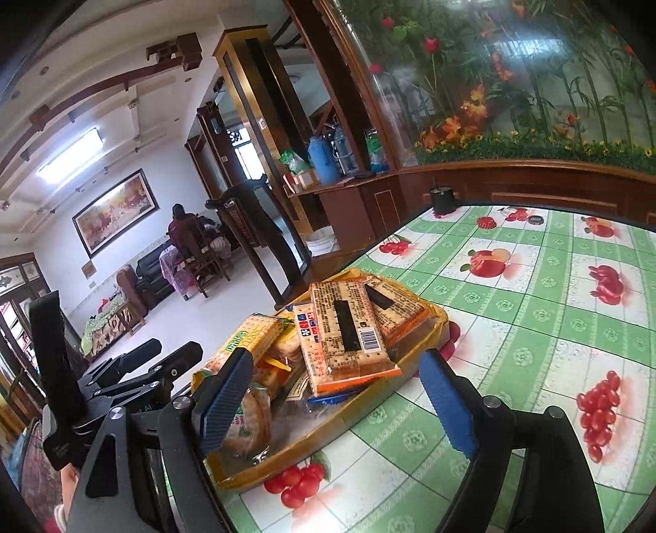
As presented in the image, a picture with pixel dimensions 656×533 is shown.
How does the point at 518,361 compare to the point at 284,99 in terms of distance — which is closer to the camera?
the point at 518,361

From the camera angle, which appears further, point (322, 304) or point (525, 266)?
point (525, 266)

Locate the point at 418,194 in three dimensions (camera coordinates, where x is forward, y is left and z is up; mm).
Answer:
(1320, -478, 502)

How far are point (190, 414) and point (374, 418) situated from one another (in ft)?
0.616

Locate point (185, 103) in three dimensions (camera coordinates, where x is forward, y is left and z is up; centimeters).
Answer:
(279.9, 243.0, 292.3)

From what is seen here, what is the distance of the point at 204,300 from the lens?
9.441 feet

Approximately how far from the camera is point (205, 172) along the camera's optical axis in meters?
4.181

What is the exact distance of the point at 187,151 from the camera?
13.221 ft

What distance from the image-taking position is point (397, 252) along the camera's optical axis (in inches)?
18.64

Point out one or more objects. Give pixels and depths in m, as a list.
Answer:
- tray (364, 403): 0.205 m
- long packs (344, 332): 0.219 m
- green fruit-print cloth (533, 287): 0.257 m

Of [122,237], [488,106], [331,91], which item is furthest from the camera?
[122,237]

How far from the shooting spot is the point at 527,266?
0.957 feet

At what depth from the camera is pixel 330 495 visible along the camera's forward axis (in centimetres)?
15.7

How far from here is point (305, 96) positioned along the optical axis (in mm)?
3910

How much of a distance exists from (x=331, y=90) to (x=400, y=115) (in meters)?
0.471

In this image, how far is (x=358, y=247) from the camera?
1.242 metres

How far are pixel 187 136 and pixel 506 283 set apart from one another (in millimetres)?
5302

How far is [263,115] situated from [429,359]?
225.4cm
